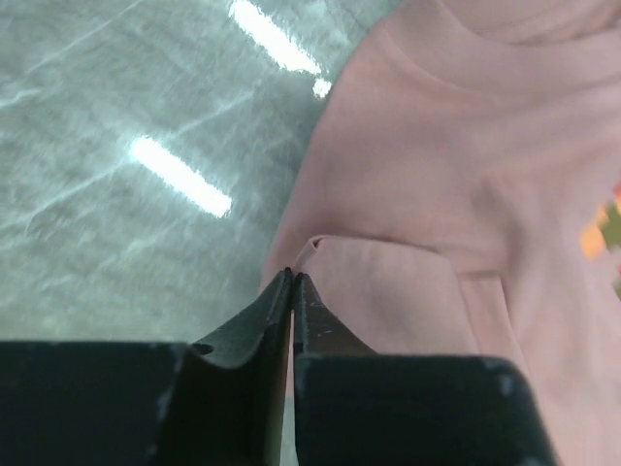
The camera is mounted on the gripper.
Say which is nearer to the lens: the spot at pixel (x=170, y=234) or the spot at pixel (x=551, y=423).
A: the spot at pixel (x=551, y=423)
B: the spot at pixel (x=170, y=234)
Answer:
B
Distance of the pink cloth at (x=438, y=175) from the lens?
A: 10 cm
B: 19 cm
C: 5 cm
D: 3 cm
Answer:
B
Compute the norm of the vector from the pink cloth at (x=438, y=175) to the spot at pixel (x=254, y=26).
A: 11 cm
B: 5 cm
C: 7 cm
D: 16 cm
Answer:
A
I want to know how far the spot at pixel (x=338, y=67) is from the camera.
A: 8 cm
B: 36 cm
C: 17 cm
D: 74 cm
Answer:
C
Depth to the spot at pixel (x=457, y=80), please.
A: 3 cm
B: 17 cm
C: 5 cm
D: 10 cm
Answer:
B
